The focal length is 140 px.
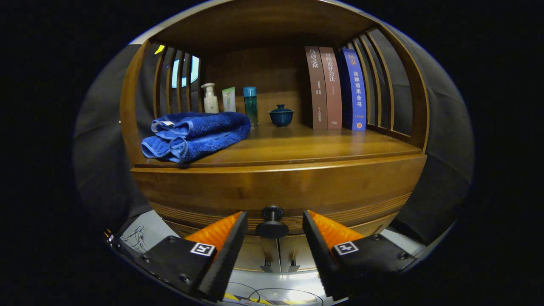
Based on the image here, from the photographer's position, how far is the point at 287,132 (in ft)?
0.96

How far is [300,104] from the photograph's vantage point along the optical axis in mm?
442

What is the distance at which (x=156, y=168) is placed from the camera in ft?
0.51

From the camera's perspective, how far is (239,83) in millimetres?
414

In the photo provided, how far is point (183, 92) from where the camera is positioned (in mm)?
311

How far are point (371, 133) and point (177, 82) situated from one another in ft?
1.72

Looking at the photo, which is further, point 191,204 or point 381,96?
point 381,96

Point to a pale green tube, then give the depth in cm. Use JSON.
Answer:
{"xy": [229, 99], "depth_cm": 35.4}

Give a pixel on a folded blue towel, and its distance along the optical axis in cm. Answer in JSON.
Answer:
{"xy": [197, 134], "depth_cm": 17.8}

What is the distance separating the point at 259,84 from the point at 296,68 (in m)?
0.15

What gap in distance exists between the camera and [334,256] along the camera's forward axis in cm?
5.7

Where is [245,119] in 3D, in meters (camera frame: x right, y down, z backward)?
(-0.061, -0.092, -0.269)

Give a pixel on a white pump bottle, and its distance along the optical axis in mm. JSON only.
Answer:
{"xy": [210, 98], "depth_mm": 347}

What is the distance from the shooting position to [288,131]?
0.996 ft

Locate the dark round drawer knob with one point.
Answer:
[272, 223]

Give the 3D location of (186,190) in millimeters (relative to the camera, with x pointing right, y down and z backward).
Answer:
(-112, 47, -148)

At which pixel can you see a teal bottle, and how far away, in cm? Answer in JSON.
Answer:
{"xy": [250, 104], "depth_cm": 36.1}

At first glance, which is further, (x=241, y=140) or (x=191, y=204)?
(x=241, y=140)

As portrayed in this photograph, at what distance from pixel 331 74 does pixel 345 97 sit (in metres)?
0.07

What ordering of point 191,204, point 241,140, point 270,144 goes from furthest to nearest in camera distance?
point 241,140, point 270,144, point 191,204

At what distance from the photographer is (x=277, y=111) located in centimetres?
35.1

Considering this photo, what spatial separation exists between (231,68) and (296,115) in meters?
0.32

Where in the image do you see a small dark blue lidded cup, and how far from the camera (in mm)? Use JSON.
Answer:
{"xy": [281, 115], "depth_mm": 346}
